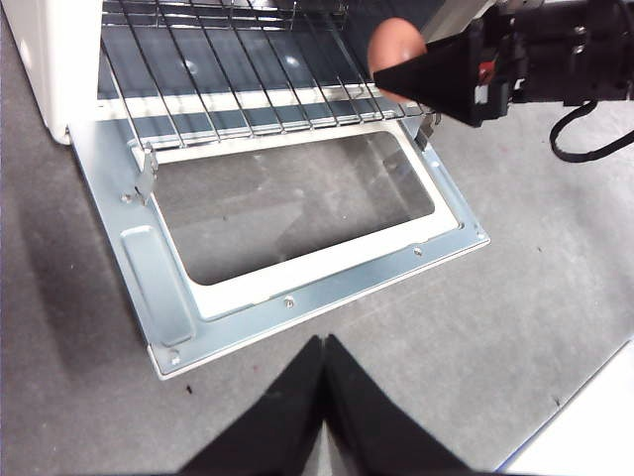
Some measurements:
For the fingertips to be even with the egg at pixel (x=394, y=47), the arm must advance 25.2 centimetres.
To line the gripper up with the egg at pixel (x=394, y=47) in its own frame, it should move 5.0 centimetres right and 8.6 centimetres up.
